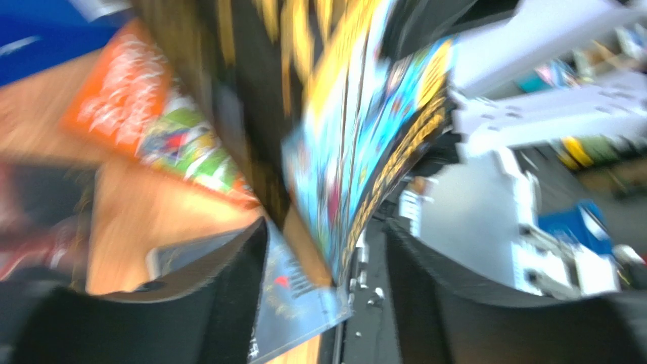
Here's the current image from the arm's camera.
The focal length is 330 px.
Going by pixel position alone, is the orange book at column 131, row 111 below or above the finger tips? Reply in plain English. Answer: The orange book at column 131, row 111 appears above the finger tips in the frame.
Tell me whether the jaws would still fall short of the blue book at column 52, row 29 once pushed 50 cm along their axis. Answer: No
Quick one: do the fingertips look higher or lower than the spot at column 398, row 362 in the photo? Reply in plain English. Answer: The fingertips are higher in the photo.
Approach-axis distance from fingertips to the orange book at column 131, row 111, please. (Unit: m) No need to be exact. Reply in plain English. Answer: The along-axis distance from the fingertips to the orange book at column 131, row 111 works out to 0.17 m.
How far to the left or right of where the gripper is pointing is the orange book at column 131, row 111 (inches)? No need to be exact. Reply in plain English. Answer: The left-right offset of the orange book at column 131, row 111 with respect to the end effector is 8 in left.
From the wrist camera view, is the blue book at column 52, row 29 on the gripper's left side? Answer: Yes
